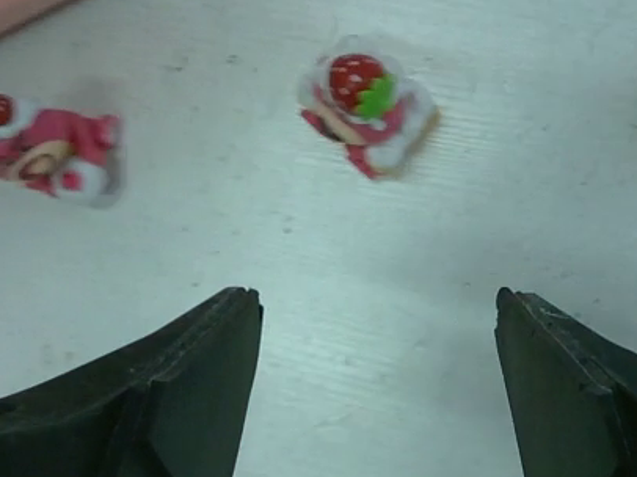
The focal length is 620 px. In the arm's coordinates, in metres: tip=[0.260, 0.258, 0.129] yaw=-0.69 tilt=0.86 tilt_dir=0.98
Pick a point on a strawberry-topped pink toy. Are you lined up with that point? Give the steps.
Strawberry-topped pink toy: pixel (360, 101)
Going straight down, the gripper lands at: (403, 235)
Offset right in the image ≈ -0.009 m
Offset up in the image ≈ 0.049 m
Image right, in the arm's axes = (cos(yaw), sin(yaw)) = (cos(-0.69), sin(-0.69)) = (0.771, -0.637)
Image up, in the arm's axes = (-sin(yaw), cos(yaw)) = (0.637, 0.771)
Move = offset right · image right + offset up · image up = -0.009 · (0.771, -0.637) + 0.049 · (0.637, 0.771) = (0.024, 0.044) m
Goal = tip + move = (0.260, 0.258) + (0.024, 0.044) = (0.284, 0.302) m
Length of the move = √(0.024² + 0.044²) = 0.050 m
Lined up (within 0.02 m)? 0.050 ≥ 0.02, so no
